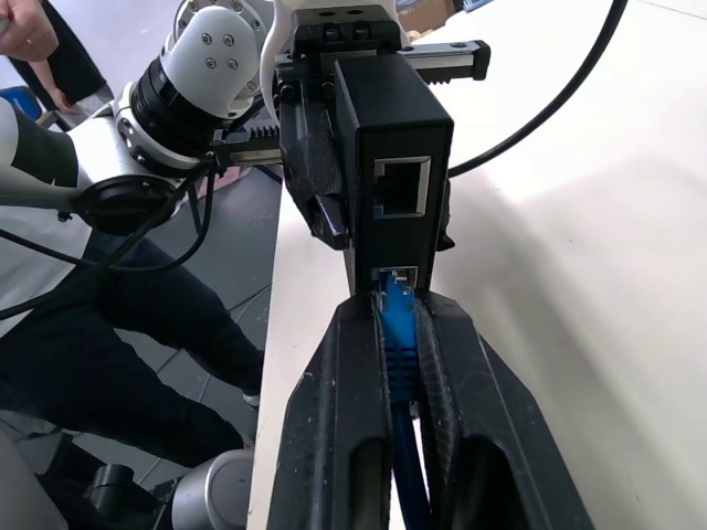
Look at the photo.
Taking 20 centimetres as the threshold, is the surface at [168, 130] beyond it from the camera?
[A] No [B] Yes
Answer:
B
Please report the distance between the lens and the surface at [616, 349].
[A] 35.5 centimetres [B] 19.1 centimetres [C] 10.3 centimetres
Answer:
B
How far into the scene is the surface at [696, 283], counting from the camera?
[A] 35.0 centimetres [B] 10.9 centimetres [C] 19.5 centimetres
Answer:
C
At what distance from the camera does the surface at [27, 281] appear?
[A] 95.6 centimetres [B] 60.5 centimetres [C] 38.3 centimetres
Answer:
B
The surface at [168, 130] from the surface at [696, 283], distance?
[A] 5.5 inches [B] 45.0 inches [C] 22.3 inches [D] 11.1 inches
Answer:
D
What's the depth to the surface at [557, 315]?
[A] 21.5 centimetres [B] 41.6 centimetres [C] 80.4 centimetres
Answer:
A
